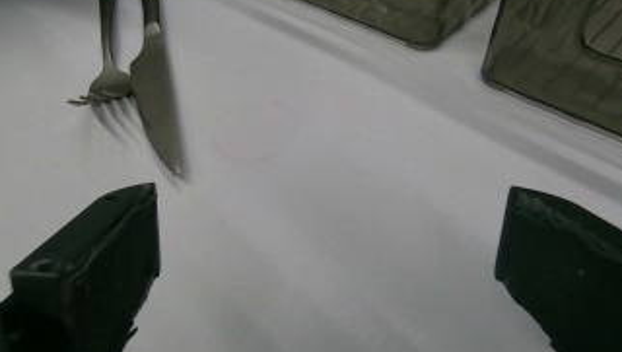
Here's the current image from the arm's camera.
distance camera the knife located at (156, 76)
Approximately 218 millimeters.

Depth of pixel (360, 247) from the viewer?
The depth is 151 millimeters.

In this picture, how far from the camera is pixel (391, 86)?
I'd estimate 206 millimeters.

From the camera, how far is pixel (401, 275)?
Somewhere near 143 millimeters.

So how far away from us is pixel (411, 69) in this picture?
I'd estimate 214 millimeters.

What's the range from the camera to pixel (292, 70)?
Pixel (292, 70) sits about 219 millimeters away.

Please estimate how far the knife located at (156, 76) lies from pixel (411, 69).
roughly 132 millimeters

